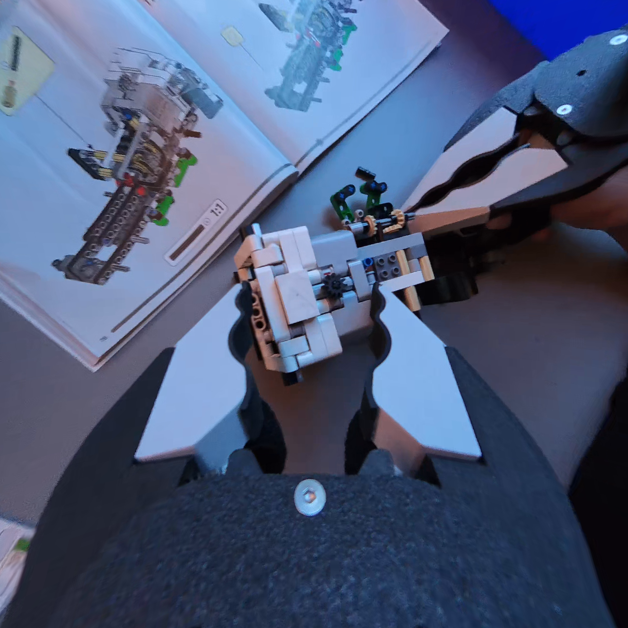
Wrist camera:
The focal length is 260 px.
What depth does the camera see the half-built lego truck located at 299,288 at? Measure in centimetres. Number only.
13.0
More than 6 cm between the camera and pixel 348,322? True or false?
true
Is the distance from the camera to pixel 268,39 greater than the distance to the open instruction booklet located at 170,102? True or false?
true
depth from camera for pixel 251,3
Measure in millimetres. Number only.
196
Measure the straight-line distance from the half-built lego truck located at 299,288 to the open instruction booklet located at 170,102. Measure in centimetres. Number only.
15.0
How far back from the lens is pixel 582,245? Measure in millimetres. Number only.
263
